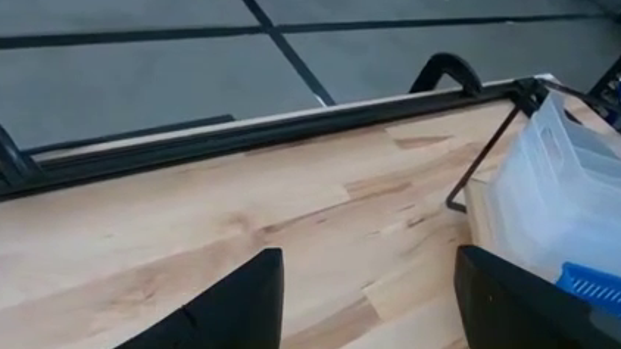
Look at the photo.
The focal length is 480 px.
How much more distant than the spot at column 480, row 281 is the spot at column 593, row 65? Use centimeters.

349.3 cm.

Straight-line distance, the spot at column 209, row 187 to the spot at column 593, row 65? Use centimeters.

395.0 cm.

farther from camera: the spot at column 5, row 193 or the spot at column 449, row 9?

The spot at column 449, row 9.

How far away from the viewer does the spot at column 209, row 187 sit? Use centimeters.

46.4 cm.

